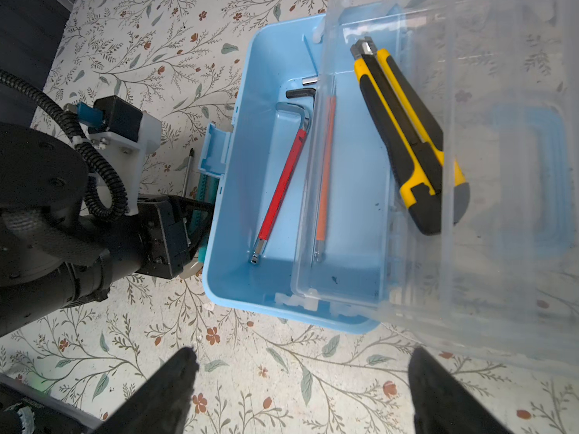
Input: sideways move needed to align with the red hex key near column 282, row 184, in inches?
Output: Left 0.8 inches
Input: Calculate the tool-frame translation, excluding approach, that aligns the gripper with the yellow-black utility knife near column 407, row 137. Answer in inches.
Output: Right 2.9 inches / up 2.0 inches
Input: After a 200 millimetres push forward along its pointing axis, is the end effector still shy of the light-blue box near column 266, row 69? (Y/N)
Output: Y
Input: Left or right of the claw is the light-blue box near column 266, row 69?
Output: Left
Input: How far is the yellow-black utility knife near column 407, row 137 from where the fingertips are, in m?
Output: 0.149 metres
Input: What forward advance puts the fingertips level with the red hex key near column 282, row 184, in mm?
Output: 216 millimetres
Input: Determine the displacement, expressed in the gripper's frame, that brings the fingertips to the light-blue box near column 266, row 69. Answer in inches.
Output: Left 1.5 inches / up 3.7 inches / forward 10.9 inches
